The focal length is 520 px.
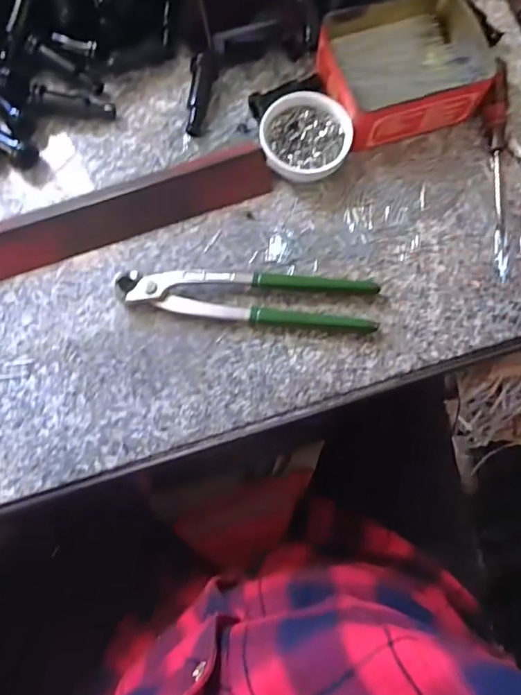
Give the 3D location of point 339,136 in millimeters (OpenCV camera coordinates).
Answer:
(65, -172, 427)

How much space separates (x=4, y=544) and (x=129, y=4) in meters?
1.05

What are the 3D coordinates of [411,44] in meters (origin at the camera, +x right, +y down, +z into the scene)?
(0.151, -0.302, 0.525)

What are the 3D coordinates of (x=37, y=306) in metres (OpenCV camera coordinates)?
(-0.175, -0.032, 0.412)

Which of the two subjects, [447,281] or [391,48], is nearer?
[447,281]

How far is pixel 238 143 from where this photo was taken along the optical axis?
0.45 metres

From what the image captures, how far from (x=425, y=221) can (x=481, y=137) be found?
0.320 feet

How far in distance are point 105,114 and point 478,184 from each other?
323mm

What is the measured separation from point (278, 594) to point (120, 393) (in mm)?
194

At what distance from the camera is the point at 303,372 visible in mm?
403

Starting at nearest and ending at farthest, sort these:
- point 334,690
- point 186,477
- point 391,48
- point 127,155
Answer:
point 334,690
point 127,155
point 391,48
point 186,477

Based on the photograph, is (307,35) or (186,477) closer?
(307,35)

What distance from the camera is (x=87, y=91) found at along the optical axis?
0.45 m

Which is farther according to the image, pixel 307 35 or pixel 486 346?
pixel 307 35

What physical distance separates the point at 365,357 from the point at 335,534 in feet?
0.80

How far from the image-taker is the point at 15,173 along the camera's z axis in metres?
0.44

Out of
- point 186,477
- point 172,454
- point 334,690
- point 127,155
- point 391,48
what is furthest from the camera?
point 186,477

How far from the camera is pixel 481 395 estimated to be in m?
0.95

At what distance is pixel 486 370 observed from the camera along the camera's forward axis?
2.932ft

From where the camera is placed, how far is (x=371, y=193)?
440 millimetres

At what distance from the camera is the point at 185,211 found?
431mm

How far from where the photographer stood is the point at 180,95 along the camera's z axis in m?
0.46

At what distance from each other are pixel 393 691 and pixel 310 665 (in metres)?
0.05
